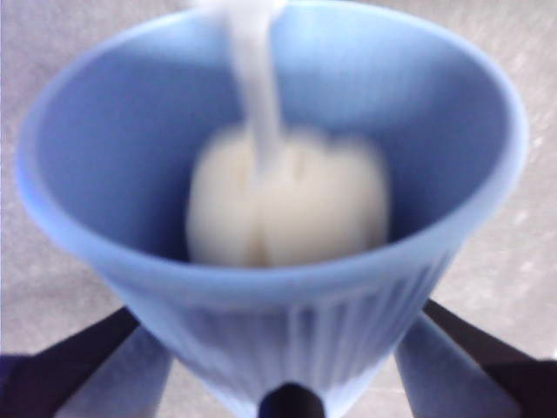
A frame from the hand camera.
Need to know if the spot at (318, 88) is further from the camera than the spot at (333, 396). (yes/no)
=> yes
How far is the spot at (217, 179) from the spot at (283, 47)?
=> 4.3 cm
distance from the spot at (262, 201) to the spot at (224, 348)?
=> 5.5 cm
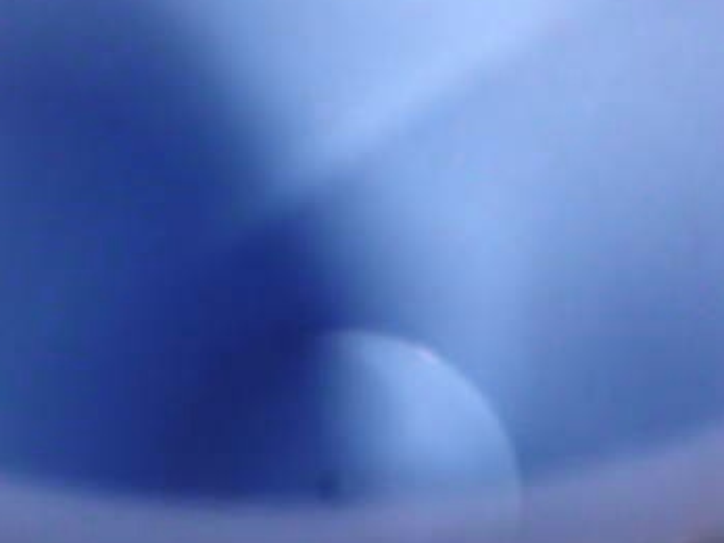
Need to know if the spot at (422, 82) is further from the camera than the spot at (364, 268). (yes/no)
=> no
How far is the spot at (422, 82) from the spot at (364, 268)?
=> 3.1 cm
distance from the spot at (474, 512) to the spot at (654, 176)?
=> 5.4 cm
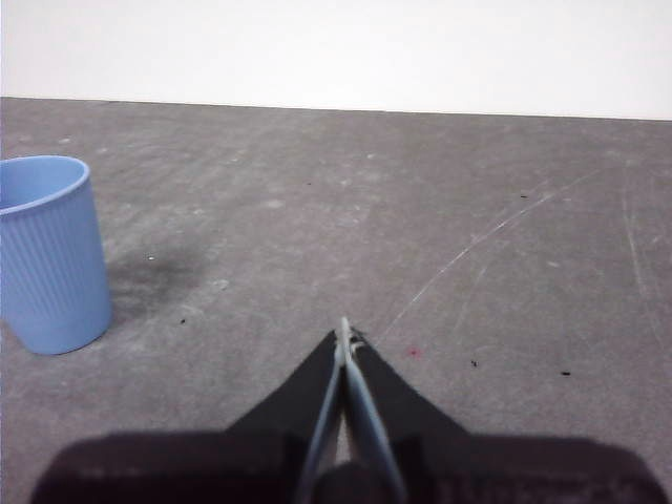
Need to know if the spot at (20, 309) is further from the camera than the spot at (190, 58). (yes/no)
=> no
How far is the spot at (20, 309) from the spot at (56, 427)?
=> 7.2 cm
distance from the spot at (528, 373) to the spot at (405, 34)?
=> 55.3 cm
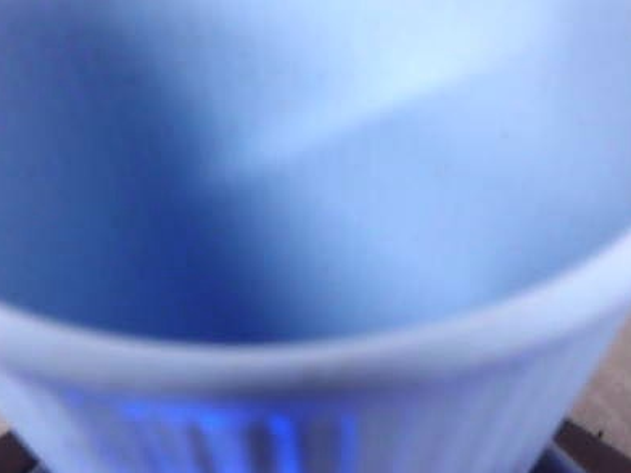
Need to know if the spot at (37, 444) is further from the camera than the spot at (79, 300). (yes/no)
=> no
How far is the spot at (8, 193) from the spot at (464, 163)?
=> 7.0 cm
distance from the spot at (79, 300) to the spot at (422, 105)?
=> 6.4 cm
